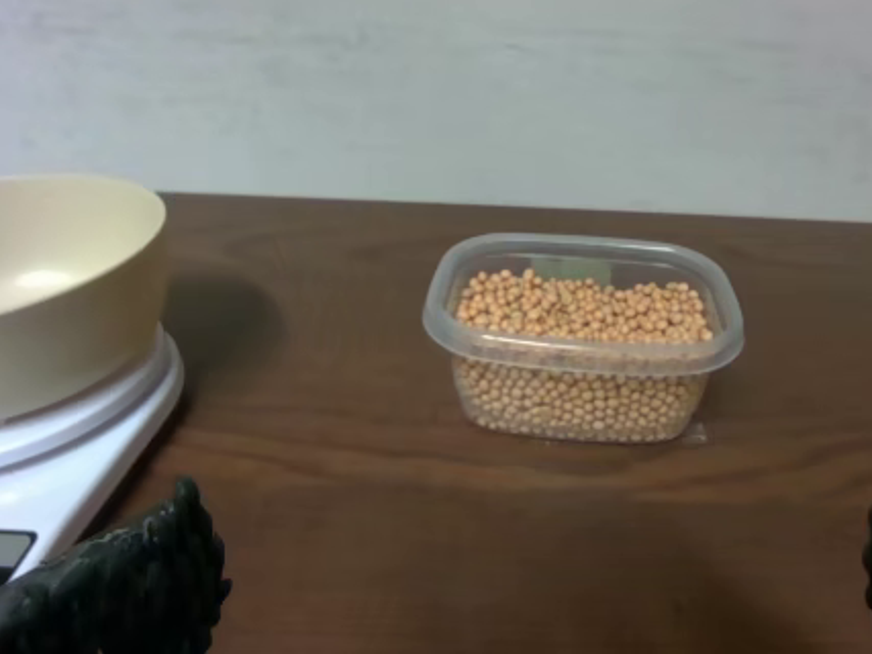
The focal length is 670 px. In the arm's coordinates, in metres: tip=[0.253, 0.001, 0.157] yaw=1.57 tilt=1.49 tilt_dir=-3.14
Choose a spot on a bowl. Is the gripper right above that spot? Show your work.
Bowl: pixel (25, 258)
Going straight down, the gripper lands: below the picture
Gap right in the picture ~ -0.285 m
Gap up in the picture ~ 0.270 m
Picture right, in the arm's axes = (cos(yaw), sin(yaw)) = (cos(1.57), sin(1.57)) = (0.001, 1.000)
Picture up, in the arm's axes = (-sin(yaw), cos(yaw)) = (-1.000, 0.001)
Move = gap right * picture right + gap up * picture up = -0.285 * (0.001, 1.000) + 0.270 * (-1.000, 0.001) = (-0.270, -0.285) m
New position = tip + move = (0.253, 0.001) + (-0.270, -0.285) = (-0.017, -0.284) m
Distance to move = sqrt((-0.270)**2 + (-0.285)**2) = 0.393 m
Lined up (within 0.02 m)? 0.393 >= 0.02, so no
